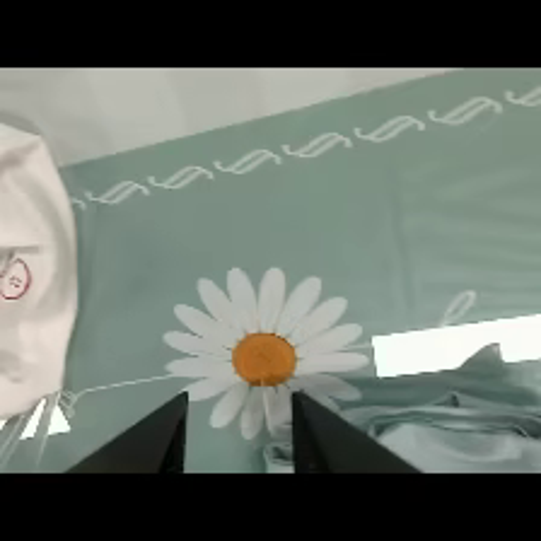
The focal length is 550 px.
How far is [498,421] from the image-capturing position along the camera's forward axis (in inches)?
12.81

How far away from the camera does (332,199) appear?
0.972ft

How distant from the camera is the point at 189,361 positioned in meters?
0.350

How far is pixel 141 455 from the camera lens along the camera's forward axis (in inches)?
5.53

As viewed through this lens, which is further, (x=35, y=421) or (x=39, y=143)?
(x=35, y=421)

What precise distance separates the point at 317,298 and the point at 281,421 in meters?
0.096

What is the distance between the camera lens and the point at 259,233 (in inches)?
12.08

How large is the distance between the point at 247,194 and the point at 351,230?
0.199 feet

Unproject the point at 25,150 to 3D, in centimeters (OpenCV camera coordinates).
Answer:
(-10.9, -7.8, 29.0)

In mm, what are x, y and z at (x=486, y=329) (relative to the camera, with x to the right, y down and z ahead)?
(149, 17, 327)

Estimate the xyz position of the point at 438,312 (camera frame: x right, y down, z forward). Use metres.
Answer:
(0.119, 0.007, 0.325)

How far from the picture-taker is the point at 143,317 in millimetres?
336

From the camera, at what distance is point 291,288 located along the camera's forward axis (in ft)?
1.057

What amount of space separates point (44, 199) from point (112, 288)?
6.3 cm

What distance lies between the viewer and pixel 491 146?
0.914 feet

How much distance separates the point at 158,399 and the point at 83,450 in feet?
0.239

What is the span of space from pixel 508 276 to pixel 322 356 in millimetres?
115

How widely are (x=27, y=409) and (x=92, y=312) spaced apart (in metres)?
0.090

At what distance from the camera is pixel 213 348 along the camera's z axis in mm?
345
